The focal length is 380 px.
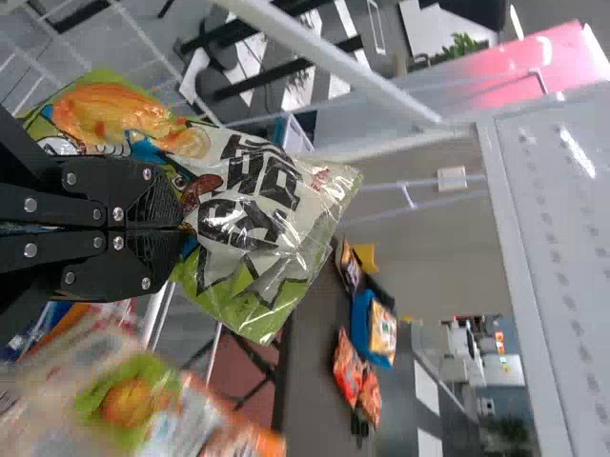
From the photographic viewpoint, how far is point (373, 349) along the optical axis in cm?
131.9

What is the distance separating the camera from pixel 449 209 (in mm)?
1540

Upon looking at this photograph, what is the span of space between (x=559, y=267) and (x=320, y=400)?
98.3 centimetres

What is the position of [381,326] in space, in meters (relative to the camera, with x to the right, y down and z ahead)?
(0.265, 0.367, 1.375)

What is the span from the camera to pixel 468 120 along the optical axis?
0.343 m

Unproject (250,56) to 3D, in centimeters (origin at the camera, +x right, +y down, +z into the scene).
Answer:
(-39.9, -115.0, 252.5)

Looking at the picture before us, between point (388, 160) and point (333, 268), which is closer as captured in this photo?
point (333, 268)

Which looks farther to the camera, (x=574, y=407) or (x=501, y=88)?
(x=501, y=88)

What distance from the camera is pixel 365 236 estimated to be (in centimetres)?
168.8

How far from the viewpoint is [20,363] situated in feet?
0.807

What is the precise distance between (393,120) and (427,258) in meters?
0.729

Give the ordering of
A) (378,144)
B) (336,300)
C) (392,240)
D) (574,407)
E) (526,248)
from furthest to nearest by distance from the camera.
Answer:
(392,240) > (336,300) > (378,144) > (526,248) > (574,407)

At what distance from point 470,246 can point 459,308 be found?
63.0cm

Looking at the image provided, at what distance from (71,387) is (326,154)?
0.295 meters

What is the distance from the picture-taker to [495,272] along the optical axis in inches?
63.93

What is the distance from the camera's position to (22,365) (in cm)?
24.3

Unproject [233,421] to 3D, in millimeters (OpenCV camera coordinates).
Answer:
(-53, 138, 264)

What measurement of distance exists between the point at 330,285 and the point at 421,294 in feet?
2.487

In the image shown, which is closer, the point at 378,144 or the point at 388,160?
the point at 378,144

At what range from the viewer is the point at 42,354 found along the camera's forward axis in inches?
9.92

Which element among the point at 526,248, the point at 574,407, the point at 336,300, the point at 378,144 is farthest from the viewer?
the point at 336,300

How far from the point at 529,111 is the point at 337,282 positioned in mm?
1071

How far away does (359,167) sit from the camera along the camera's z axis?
6.360 feet
